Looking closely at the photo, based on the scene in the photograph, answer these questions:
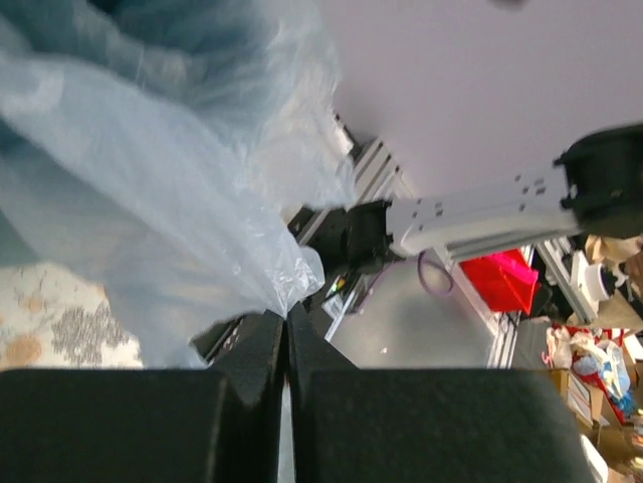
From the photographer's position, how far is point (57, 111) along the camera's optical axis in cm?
14.9

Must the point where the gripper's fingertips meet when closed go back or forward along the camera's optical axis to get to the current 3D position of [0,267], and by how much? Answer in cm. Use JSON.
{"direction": "forward", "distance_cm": 21.3}

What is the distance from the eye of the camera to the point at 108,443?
3.0cm

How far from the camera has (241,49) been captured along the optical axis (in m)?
0.273

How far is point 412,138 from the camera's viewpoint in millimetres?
834

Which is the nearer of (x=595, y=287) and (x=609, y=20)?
(x=609, y=20)

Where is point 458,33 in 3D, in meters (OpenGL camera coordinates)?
(0.211, 0.321, -0.683)

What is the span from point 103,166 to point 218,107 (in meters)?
0.122

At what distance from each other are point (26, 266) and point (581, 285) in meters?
1.405

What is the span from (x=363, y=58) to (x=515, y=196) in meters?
0.435

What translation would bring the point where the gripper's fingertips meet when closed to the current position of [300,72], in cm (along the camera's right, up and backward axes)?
(-0.2, 13.4, -14.3)

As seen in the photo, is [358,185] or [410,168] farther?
[410,168]

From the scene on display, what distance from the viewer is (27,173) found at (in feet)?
0.528

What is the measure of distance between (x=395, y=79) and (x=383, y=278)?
0.349 metres

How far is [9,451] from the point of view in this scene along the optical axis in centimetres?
2.9

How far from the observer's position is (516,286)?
39.17 inches

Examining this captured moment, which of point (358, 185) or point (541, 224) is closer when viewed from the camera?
point (541, 224)

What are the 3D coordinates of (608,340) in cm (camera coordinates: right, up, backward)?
(198.6, -68.8, -309.9)

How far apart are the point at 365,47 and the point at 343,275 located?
0.403 m

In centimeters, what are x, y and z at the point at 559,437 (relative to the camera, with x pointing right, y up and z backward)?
(1.7, -1.4, -3.3)

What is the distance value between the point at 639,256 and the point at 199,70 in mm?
1259

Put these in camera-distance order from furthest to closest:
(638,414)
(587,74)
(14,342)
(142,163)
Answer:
(638,414) → (587,74) → (14,342) → (142,163)

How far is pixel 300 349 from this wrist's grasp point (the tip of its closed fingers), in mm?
53

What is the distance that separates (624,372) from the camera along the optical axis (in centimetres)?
306.8

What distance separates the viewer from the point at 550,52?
2.132ft

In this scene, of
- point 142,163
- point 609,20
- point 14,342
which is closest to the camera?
point 142,163

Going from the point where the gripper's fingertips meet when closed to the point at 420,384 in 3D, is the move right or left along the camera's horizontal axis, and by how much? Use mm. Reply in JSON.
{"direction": "right", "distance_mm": 20}
